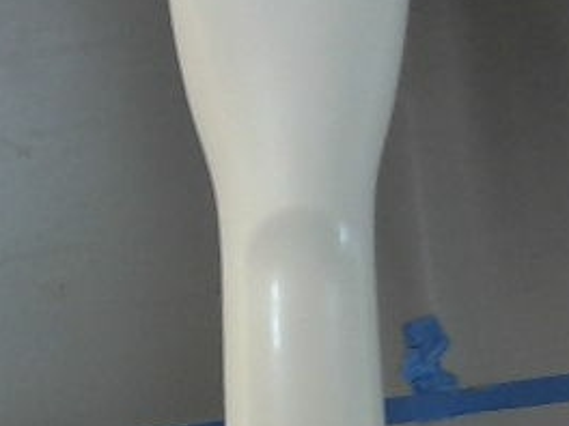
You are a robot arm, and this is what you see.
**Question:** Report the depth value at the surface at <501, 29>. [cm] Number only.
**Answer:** 28.4

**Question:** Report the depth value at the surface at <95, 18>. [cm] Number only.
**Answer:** 28.1

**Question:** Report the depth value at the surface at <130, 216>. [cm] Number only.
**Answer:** 29.9

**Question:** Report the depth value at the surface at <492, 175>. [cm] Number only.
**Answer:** 29.7

